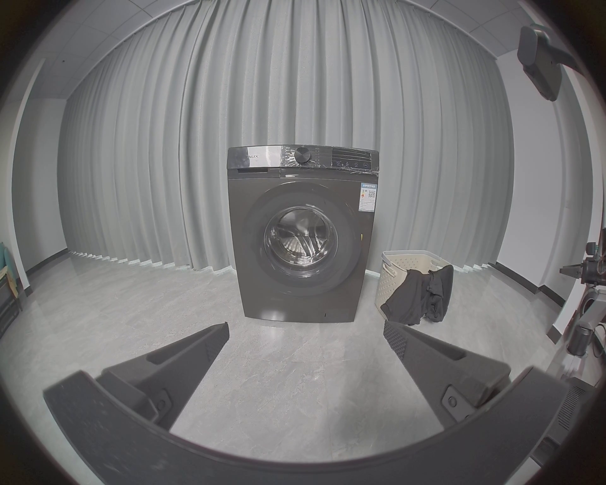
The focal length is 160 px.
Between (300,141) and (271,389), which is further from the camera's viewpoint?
(300,141)

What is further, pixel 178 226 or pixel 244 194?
pixel 178 226

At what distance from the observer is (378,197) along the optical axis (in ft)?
3.83

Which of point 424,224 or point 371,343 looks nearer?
point 371,343

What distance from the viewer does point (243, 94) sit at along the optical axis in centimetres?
89.9

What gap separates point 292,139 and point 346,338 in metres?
1.25

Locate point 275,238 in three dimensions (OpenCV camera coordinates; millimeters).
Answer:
(-112, -14, 676)

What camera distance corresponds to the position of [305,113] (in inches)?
36.67

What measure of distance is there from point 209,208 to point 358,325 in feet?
4.20

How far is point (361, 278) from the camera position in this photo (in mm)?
718

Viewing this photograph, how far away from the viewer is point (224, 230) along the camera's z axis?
1.24 metres

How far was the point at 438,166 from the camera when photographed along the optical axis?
3.282ft

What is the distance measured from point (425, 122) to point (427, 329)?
4.953 feet

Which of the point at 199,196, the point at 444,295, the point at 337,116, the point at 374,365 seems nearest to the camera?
the point at 374,365

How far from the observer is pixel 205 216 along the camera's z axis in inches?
44.94

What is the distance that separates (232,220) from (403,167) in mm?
1260

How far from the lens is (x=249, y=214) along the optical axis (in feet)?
2.00

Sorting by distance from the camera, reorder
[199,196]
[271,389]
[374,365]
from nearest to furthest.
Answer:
[271,389]
[374,365]
[199,196]

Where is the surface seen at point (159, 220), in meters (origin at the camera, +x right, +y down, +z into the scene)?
(-1.259, -0.192, 1.161)

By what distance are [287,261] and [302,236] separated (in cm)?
13.6

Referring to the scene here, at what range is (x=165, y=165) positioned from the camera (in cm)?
99.0

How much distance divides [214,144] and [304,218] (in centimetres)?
97.9

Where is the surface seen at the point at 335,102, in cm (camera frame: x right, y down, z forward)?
(22.8, -94.7, 89.4)
